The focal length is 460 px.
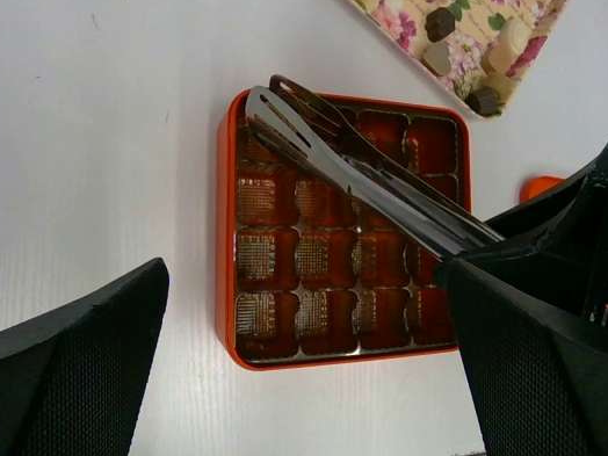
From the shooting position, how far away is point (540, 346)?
9.0 cm

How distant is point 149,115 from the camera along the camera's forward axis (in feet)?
1.05

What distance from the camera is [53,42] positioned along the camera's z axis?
30.1 cm

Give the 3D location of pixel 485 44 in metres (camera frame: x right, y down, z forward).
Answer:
(0.169, -0.170, 0.413)

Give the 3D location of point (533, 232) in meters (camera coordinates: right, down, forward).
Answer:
(0.088, 0.002, 0.173)

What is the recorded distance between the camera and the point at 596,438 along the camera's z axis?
72 millimetres

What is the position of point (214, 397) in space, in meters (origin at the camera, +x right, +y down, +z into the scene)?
(-0.064, 0.120, 0.327)

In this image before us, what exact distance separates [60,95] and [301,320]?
224mm

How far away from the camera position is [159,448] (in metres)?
0.32

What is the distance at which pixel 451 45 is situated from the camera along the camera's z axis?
40.1cm

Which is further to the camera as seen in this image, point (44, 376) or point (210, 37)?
point (210, 37)

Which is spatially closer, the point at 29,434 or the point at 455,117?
the point at 29,434

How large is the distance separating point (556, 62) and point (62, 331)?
1.642 feet

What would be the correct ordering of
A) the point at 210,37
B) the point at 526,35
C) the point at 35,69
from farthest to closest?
the point at 526,35 > the point at 210,37 > the point at 35,69

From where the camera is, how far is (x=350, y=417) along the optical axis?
36.0cm

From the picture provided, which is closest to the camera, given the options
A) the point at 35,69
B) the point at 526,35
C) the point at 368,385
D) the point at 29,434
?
the point at 29,434

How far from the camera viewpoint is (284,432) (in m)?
0.34

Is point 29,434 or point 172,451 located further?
point 172,451

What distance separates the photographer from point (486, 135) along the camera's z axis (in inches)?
16.25

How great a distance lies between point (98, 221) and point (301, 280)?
14.5cm

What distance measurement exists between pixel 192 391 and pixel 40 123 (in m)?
0.21

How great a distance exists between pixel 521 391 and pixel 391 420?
30.0 centimetres

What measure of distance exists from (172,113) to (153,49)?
47mm
